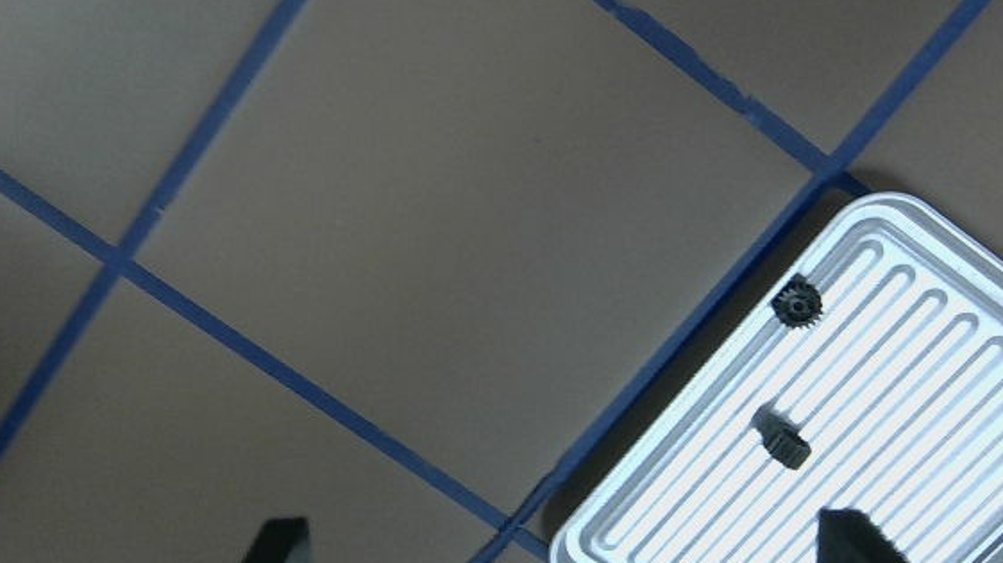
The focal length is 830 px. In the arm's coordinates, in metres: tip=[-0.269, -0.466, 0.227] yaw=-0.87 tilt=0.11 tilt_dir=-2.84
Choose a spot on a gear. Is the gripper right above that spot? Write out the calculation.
Gear: pixel (798, 304)
Going straight down, the gripper lands at: (544, 249)
Gap right in the image ≈ 0.116 m
Gap up in the image ≈ -0.024 m
Image right, in the arm's axes = (cos(yaw), sin(yaw)) = (cos(-0.87), sin(-0.87)) = (0.645, -0.764)
Image up, in the arm's axes = (-sin(yaw), cos(yaw)) = (0.764, 0.645)
Move = gap right × image right + gap up × image up = 0.116 × (0.645, -0.764) + (-0.024) × (0.764, 0.645) = (0.056, -0.104) m
Goal = tip + move = (-0.269, -0.466) + (0.056, -0.104) = (-0.213, -0.570) m
Length of the move = √(0.056² + (-0.104)²) = 0.118 m
Lined up (within 0.02 m)? 0.118 ≥ 0.02, so no
